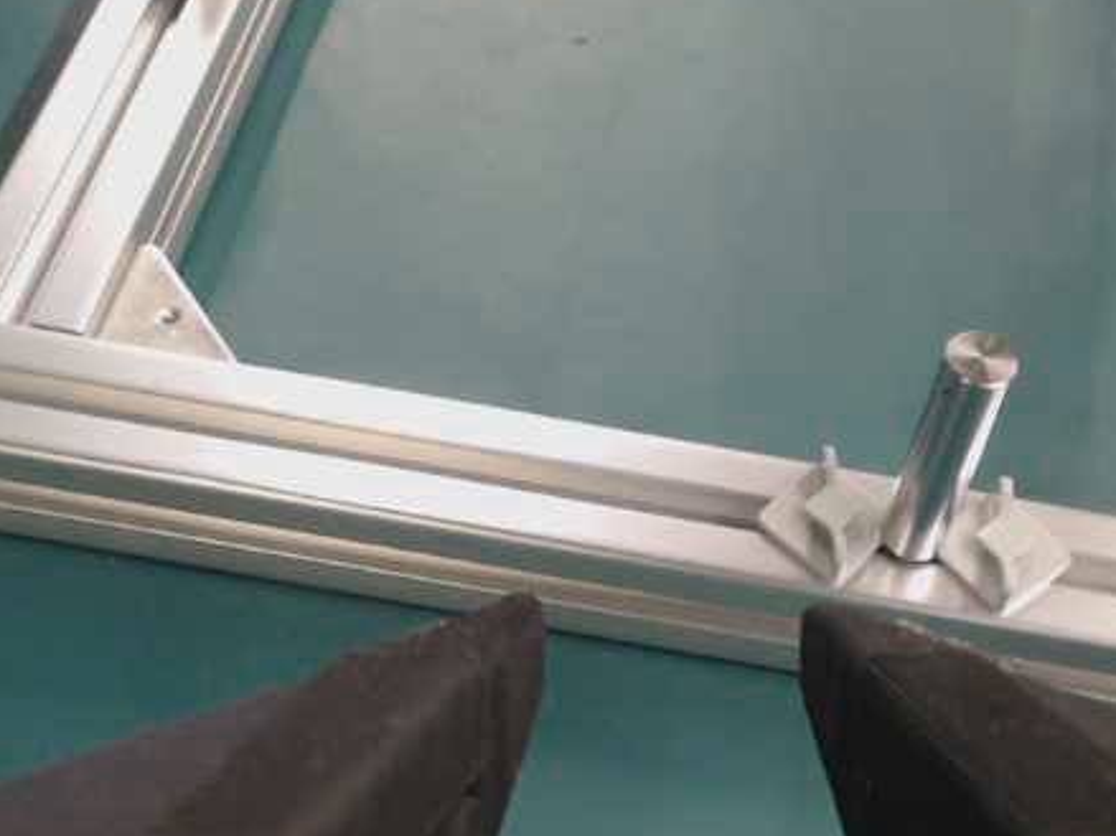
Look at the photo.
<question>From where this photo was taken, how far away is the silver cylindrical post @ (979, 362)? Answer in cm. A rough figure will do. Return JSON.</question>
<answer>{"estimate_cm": 26}</answer>
